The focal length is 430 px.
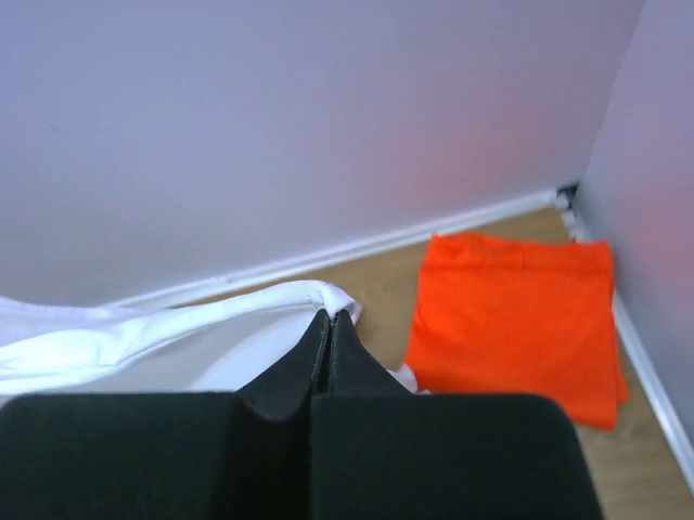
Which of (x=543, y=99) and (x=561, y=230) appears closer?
(x=543, y=99)

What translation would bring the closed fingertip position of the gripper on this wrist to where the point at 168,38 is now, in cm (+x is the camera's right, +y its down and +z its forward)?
(-13.7, -19.6, 18.3)

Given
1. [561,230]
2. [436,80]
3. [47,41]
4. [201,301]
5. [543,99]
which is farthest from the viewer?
[201,301]

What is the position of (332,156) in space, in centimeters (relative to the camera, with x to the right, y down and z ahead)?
(-2.0, -11.8, 47.5)

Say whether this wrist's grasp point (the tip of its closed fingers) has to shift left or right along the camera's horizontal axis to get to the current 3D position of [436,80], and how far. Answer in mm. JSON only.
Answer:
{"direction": "right", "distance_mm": 89}

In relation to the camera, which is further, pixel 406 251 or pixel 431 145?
pixel 406 251

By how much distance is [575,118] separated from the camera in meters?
0.476

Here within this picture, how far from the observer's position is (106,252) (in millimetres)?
571

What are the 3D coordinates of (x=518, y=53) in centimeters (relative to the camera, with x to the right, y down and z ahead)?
(15.7, -19.4, 39.1)

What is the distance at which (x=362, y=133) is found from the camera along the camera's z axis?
452mm

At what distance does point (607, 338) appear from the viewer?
46.9 cm

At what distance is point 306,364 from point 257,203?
45.3 cm

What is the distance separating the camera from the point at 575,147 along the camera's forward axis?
521mm

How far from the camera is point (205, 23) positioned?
0.326 metres

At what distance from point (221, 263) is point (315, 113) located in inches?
12.18

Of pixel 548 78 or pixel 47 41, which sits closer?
pixel 47 41

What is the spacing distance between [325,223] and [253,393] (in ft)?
1.681

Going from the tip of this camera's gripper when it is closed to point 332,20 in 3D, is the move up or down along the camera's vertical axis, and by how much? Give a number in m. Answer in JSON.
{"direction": "up", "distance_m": 0.214}

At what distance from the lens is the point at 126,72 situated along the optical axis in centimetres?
35.1

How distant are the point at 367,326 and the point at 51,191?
40.2 cm

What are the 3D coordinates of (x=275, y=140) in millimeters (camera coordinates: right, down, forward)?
(-77, -127, 442)

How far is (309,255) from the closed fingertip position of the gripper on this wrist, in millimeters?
496

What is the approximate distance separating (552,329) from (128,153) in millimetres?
498

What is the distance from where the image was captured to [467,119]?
1.491 feet

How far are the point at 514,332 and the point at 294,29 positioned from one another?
39.1 cm

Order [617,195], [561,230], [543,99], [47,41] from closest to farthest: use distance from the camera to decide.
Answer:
1. [47,41]
2. [543,99]
3. [617,195]
4. [561,230]

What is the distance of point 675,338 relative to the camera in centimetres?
44.1
